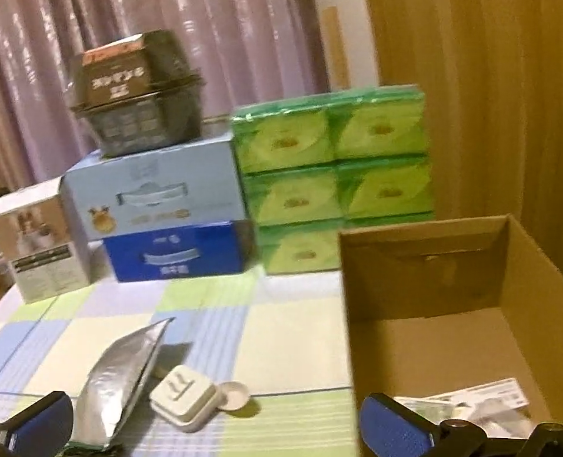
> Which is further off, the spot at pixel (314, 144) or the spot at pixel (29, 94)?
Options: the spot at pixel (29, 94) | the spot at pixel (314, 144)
the spot at pixel (29, 94)
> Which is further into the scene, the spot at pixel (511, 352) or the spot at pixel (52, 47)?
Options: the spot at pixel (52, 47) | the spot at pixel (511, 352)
the spot at pixel (52, 47)
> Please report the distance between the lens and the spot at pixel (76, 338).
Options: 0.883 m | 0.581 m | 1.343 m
0.581 m
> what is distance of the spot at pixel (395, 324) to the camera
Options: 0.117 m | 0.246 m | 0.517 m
0.517 m
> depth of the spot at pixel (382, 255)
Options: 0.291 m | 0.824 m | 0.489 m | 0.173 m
0.489 m
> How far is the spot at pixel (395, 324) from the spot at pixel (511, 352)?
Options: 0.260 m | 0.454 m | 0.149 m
0.149 m
